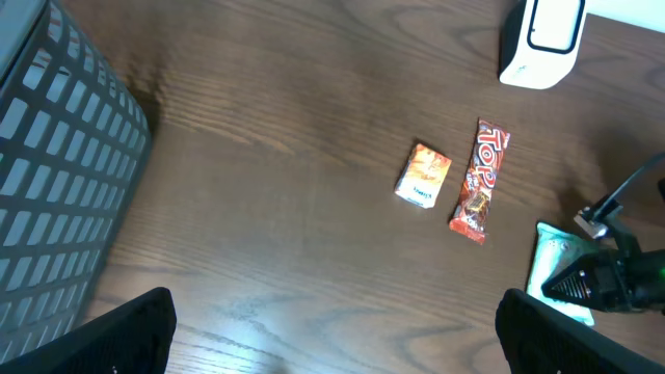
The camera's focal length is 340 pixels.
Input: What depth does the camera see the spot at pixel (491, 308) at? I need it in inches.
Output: 18.3 inches
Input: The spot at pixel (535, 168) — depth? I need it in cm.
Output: 50.5 centimetres
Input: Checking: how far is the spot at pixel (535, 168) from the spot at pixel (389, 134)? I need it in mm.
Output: 230 millimetres
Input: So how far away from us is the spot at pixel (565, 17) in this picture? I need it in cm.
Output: 45.5 centimetres
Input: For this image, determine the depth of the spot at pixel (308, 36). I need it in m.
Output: 0.498 metres
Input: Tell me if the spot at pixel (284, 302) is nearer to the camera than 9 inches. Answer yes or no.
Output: no
